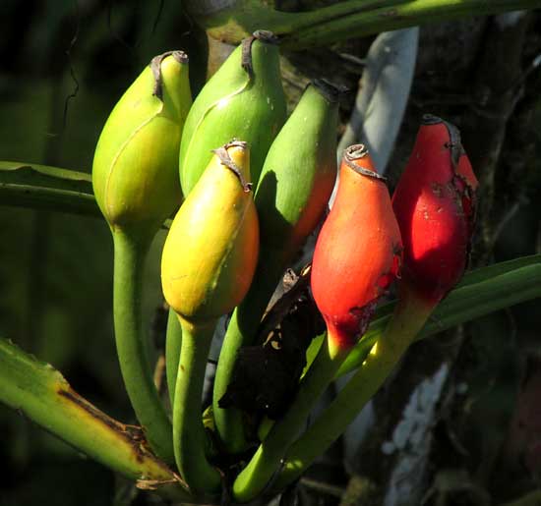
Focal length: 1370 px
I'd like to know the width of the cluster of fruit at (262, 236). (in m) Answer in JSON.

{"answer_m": 0.160}

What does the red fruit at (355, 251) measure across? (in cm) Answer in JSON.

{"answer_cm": 3.1}

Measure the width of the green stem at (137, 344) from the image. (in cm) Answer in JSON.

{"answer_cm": 1.1}

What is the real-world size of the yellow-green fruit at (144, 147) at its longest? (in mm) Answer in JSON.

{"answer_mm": 71}

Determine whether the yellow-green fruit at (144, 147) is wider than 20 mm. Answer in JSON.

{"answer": true}

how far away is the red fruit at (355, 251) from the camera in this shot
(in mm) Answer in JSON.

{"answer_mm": 498}

